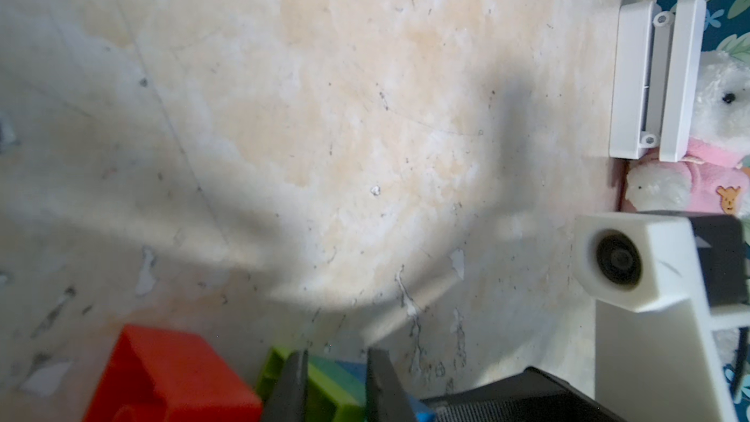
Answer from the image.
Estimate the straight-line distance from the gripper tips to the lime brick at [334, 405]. 13 mm
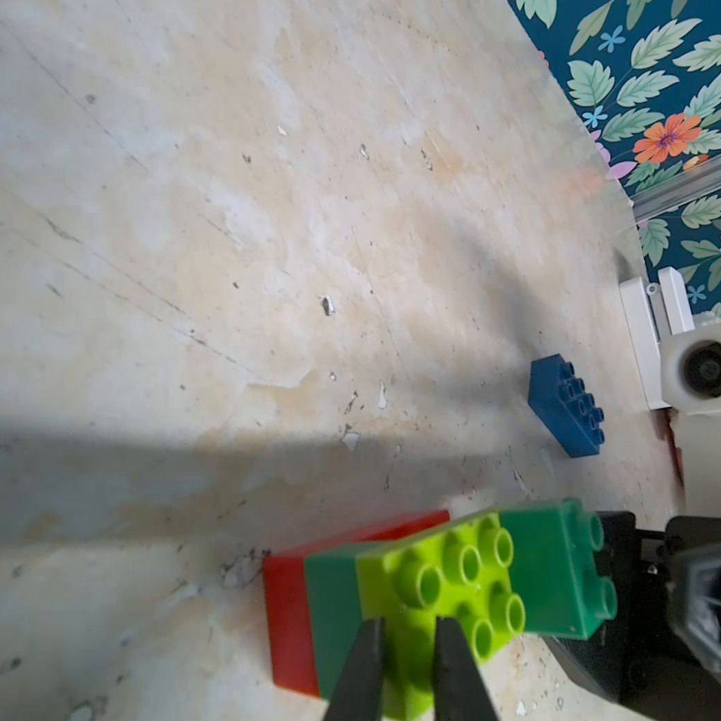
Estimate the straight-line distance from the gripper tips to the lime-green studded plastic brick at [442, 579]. 15 mm
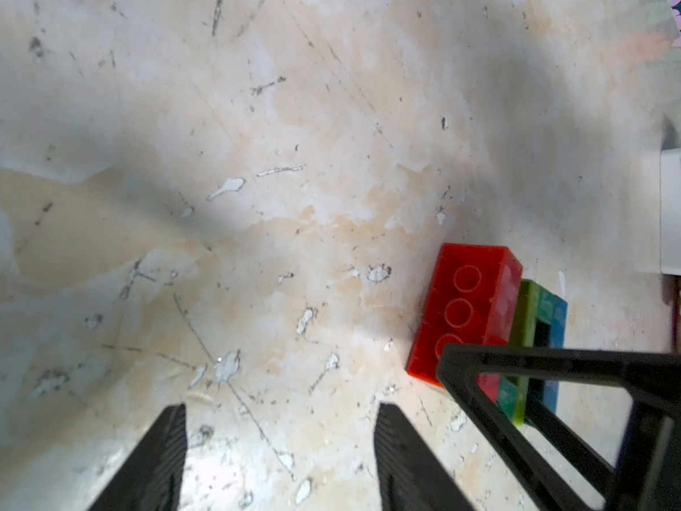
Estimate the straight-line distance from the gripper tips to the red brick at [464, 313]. 113 mm
